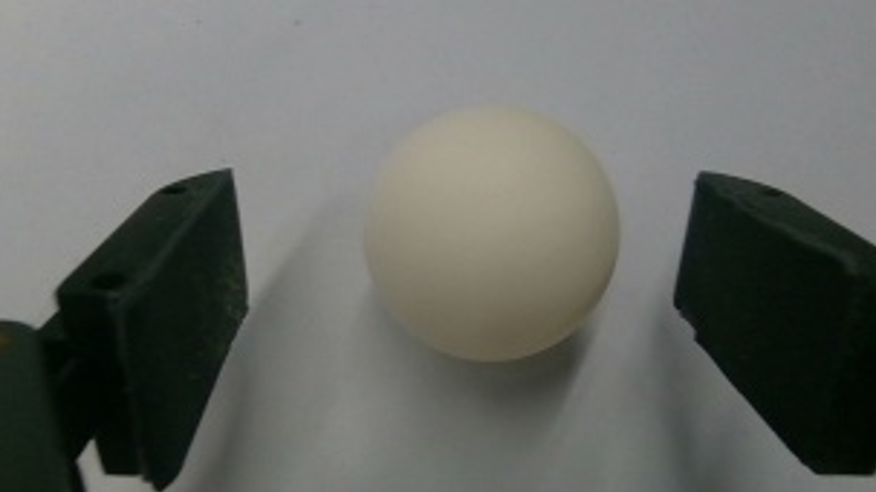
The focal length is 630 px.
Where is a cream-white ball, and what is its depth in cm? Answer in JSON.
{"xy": [495, 235], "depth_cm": 8.3}
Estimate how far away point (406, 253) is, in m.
0.088
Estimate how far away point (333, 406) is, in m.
0.107
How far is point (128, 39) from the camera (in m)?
0.139
